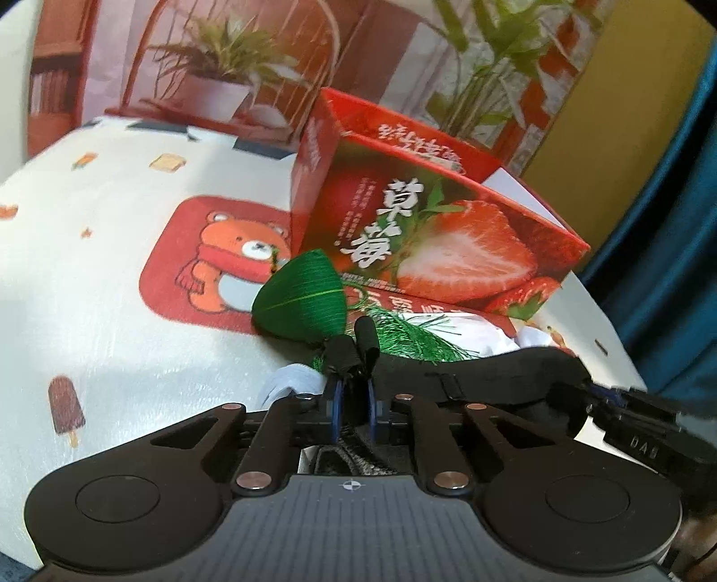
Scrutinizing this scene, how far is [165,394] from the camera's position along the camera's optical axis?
0.16 meters

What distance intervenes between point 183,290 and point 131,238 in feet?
0.26

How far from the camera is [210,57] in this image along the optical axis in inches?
18.39

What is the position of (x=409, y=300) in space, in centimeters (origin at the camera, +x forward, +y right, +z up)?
(31.7, 5.4, 0.1)

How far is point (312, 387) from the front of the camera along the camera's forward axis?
15.7cm

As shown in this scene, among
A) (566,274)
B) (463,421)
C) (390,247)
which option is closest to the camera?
(463,421)

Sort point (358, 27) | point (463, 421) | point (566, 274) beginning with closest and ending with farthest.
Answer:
point (463, 421) < point (566, 274) < point (358, 27)

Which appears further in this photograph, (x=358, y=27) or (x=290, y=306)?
(x=358, y=27)

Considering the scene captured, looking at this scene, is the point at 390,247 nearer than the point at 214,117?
Yes

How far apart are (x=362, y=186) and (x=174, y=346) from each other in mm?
169

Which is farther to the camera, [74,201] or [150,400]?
[74,201]

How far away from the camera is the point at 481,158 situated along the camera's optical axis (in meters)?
0.45

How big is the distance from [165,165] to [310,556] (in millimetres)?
419

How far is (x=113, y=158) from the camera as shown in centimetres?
30.7

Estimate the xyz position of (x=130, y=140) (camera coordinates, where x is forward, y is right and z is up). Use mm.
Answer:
(354, -312, 226)

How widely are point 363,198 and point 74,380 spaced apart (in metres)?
0.23

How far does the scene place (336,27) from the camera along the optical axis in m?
0.46

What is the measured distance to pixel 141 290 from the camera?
206 millimetres

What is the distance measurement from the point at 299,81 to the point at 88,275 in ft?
1.76

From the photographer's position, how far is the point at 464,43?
493mm

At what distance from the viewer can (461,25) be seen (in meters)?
0.46

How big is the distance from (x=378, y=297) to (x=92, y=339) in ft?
0.77

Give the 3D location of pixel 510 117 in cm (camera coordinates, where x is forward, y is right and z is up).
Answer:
(60.6, 35.3, 41.3)
